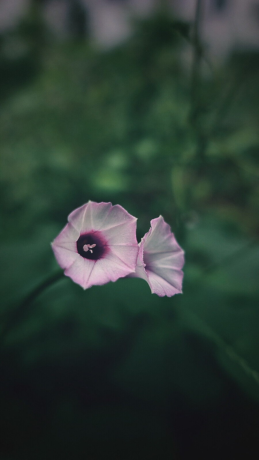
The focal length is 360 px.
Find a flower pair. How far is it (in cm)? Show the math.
Position in the image: (118, 249)
Opposite edges: (58, 235), (182, 265)
Apparent size = √((182 − 58)² + (265 − 235)²) = 128 px
True size ≈ 3.4 cm
Distance from the camera = focal length × true size ÷ apparent size = 360 × 3.4 ÷ 128 = 9.6 cm
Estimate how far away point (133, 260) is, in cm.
9.3
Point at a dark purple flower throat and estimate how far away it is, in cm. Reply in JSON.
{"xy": [92, 245], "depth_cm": 10.2}
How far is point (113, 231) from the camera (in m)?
0.098
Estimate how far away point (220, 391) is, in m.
0.143
